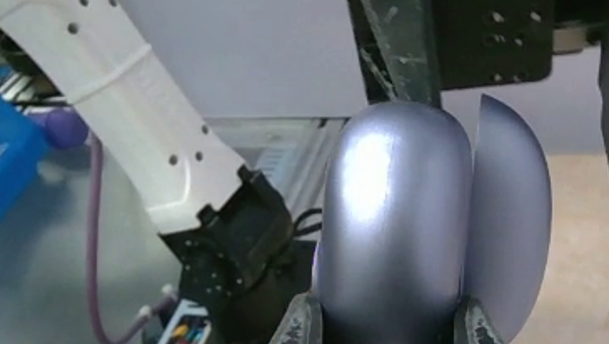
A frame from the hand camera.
Operator: What's the distance to the point at (142, 65) from the camera position, in millimetres?
Robot: ~501 mm
Operator: Kindly provide the distance between the case at pixel (396, 251) and the point at (29, 202). Answer in millimetres.
Robot: ~801 mm
Operator: Is the case at pixel (396, 251) or the point at (29, 202) the nearer one?
Robot: the case at pixel (396, 251)
Operator: please estimate depth for the point at (474, 264)
Answer in millimetres.
Robot: ~142 mm
Operator: Is it more than 1000 mm from the camera to the point at (578, 224)? Yes or no?
Robot: no
